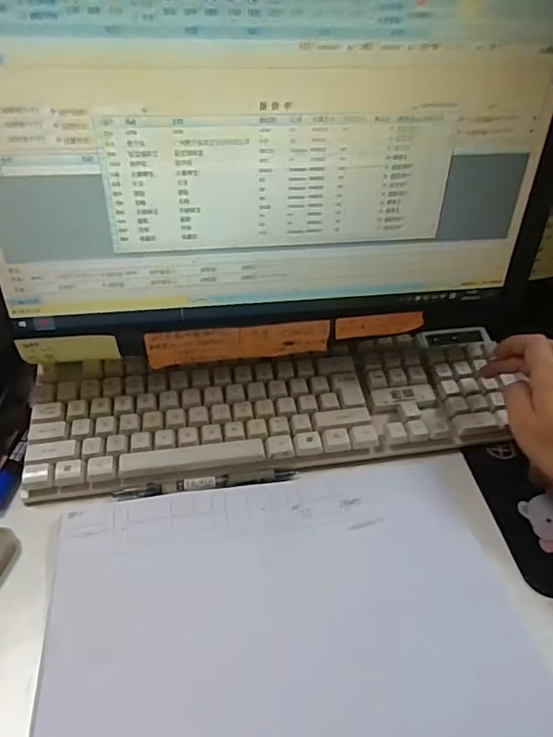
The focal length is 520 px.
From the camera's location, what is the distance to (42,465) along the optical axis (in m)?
0.406

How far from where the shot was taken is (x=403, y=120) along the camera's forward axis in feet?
1.196

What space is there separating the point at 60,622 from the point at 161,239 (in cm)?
26.8

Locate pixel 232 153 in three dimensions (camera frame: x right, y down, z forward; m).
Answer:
(-0.030, -0.148, 0.360)

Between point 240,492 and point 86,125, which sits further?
point 240,492

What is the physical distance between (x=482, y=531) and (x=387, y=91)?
1.052 feet

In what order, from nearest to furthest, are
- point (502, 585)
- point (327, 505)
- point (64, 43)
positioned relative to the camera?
point (64, 43) < point (502, 585) < point (327, 505)

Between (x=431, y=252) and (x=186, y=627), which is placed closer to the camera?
(x=186, y=627)

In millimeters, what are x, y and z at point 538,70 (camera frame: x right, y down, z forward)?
(179, -204, 359)

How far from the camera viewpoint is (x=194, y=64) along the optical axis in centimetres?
32.6

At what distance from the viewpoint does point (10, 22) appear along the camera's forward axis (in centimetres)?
29.9

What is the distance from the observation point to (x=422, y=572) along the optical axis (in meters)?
0.361

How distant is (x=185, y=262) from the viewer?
1.317 feet

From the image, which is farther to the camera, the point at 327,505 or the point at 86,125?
the point at 327,505

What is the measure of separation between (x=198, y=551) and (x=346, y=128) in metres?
0.314

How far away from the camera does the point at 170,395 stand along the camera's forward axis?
0.454 metres

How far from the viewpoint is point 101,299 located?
40.7 centimetres

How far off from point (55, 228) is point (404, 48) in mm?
264

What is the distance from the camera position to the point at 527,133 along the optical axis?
38.0 cm

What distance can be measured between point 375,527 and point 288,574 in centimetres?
7.3

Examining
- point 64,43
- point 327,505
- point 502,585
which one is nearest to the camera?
point 64,43

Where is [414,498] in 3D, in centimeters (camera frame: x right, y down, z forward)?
(10.8, 10.2, 40.9)

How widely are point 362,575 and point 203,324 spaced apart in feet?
0.742
